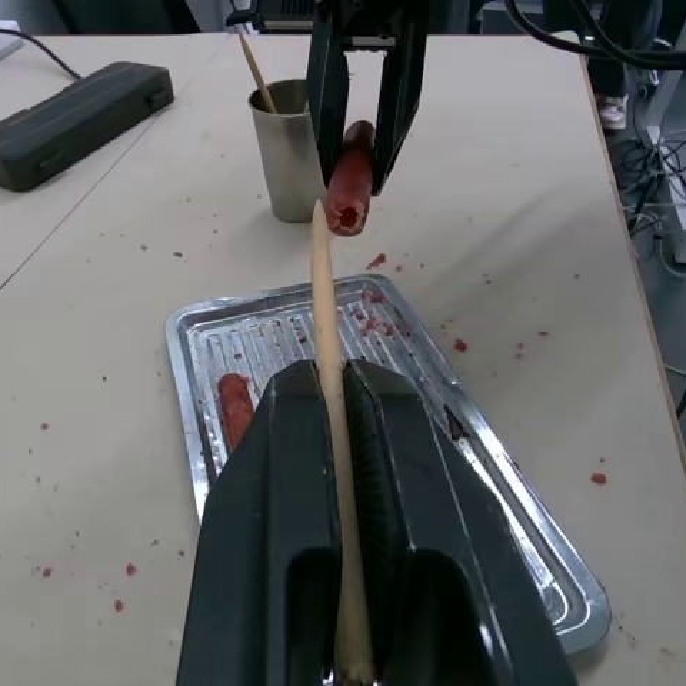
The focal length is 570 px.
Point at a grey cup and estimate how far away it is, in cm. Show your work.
Location: (289, 159)
Edges: (275, 82), (298, 221)
Size in the image = √((298 - 275)² + (221 - 82)²) = 141 px
Physical size ≈ 9.3 cm
Depth = focal length × physical size / size in the image = 570 × 9.3 / 141 = 37.6 cm
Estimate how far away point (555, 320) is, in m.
0.300
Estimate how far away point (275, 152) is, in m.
0.358
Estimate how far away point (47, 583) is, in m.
0.223
